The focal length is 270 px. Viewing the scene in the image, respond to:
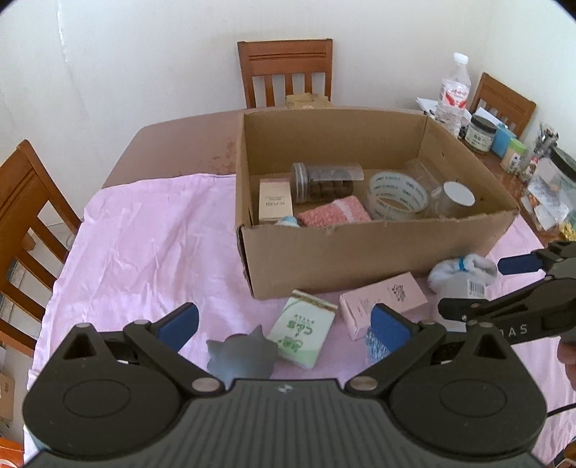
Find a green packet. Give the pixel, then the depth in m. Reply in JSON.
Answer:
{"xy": [302, 327], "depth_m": 0.222}

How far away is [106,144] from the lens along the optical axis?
1031 millimetres

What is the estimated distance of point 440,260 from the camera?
0.788 ft

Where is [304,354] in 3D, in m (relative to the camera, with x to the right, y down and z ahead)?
(0.016, 0.093, 0.207)

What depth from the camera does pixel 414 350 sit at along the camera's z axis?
0.069m

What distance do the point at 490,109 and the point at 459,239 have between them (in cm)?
133.3

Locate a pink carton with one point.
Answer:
(372, 296)

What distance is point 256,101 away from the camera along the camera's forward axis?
3.286ft

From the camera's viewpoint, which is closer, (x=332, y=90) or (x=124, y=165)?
(x=124, y=165)

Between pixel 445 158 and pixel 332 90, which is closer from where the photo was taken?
pixel 445 158

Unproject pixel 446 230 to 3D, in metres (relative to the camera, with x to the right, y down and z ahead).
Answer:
(0.137, -0.010, 0.199)

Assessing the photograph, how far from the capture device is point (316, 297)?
242mm

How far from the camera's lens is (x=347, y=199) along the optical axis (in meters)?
0.309

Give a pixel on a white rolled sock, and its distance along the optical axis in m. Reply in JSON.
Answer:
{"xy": [450, 270], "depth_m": 0.223}

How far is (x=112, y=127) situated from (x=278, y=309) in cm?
123.3

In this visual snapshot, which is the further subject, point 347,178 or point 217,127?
point 217,127

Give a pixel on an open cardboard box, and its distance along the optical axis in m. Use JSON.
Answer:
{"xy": [360, 248], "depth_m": 0.205}

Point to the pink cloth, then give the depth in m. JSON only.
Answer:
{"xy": [151, 252], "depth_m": 0.296}

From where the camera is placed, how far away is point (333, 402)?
0.050 metres

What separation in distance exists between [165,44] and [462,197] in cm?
113.1

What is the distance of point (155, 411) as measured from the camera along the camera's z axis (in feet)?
0.151

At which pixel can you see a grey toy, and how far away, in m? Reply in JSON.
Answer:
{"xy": [241, 354], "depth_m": 0.188}

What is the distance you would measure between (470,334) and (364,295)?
0.159m
